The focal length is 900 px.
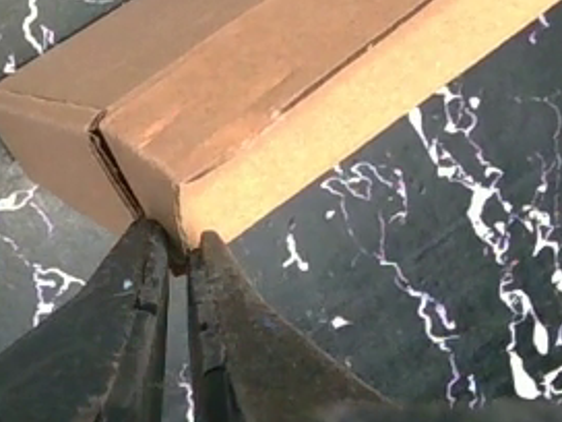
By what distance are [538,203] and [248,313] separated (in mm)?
296

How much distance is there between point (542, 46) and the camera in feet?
1.171

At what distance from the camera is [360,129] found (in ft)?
0.538

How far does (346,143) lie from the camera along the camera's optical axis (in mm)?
164

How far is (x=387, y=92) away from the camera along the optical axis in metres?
0.164

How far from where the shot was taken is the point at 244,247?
12.65 inches

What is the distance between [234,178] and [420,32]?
0.045m

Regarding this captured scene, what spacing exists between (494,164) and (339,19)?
21.5 centimetres

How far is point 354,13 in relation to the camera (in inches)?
6.32

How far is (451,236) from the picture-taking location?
1.184ft

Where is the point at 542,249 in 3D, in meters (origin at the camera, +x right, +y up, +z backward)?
(0.106, -0.015, -0.384)

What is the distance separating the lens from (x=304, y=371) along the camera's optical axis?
8.5cm

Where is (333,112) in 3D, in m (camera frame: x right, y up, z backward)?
(0.009, 0.017, -0.157)

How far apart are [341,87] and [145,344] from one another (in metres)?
0.072

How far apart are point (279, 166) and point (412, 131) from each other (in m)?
0.192

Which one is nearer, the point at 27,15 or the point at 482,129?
the point at 27,15

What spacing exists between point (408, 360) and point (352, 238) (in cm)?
6.0

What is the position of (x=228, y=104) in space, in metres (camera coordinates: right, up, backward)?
(-0.009, 0.018, -0.151)

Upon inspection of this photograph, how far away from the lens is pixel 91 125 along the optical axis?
0.514ft
